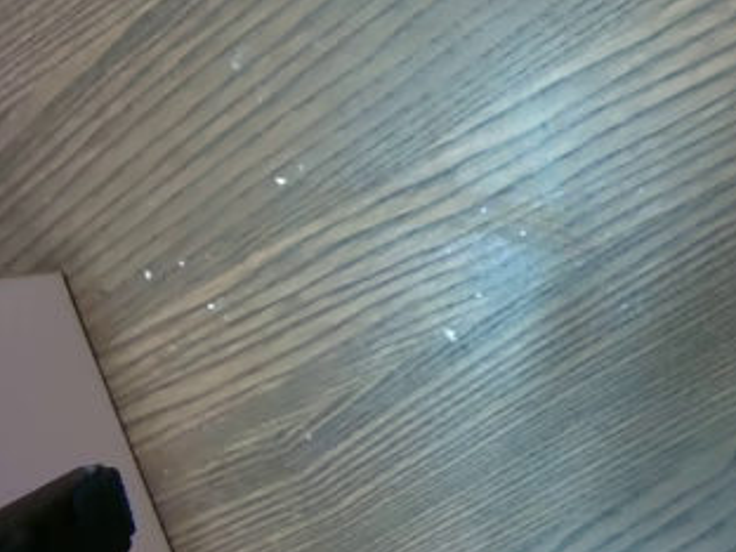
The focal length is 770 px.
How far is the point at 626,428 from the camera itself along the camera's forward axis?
11.96 inches

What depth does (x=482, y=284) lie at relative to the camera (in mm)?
317

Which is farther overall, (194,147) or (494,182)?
(194,147)

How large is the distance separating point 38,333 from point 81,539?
27.6 cm

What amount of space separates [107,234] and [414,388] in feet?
0.517

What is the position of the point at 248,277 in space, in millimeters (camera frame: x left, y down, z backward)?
(50, 0, -349)

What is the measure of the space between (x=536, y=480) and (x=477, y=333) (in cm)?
6.5

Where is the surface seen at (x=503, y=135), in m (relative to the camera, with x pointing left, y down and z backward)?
(-0.057, -0.058, -0.309)

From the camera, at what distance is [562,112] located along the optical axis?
0.988ft

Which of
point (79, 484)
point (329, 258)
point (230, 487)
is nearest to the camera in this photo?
point (79, 484)

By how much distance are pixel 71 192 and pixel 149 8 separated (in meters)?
0.091

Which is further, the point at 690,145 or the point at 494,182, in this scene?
the point at 494,182

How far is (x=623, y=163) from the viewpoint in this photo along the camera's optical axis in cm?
29.5

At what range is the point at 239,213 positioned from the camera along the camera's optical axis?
34.8 centimetres

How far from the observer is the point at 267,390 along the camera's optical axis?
0.351 metres

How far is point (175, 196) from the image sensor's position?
357 millimetres

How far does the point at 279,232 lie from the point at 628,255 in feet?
0.491

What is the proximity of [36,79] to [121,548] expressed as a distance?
32.2 cm

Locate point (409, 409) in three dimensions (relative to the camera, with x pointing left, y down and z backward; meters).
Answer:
(-0.019, 0.057, -0.331)

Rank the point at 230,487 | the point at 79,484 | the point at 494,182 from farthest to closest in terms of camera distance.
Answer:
the point at 230,487
the point at 494,182
the point at 79,484

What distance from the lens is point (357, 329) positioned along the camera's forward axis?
13.21 inches

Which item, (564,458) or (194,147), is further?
(194,147)

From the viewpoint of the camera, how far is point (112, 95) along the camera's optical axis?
0.363 metres
